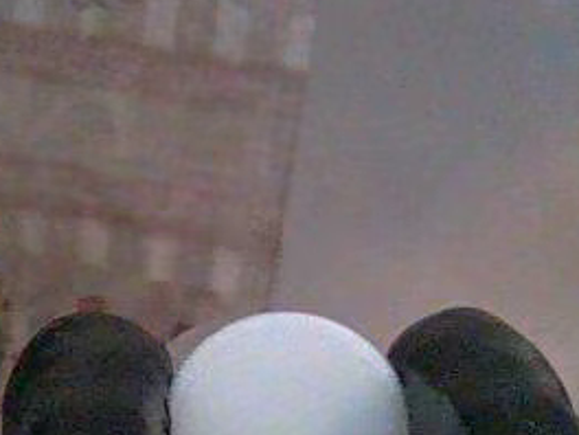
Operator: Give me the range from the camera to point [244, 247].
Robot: 0.65 m
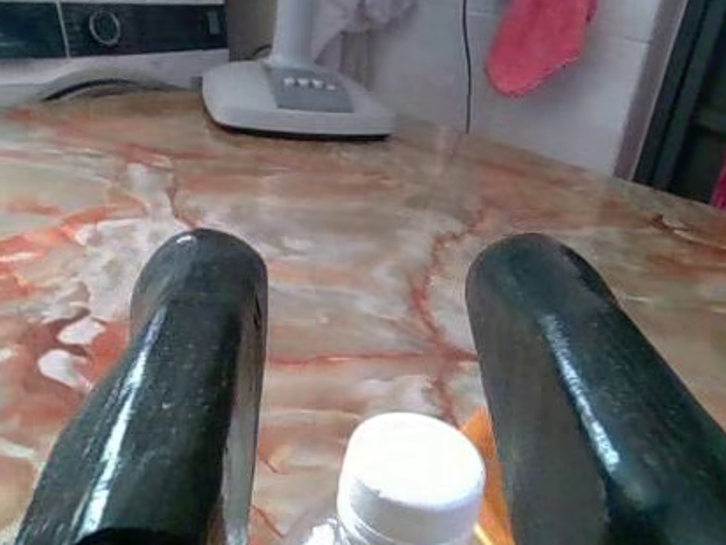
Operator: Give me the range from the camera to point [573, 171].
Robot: 0.88 m
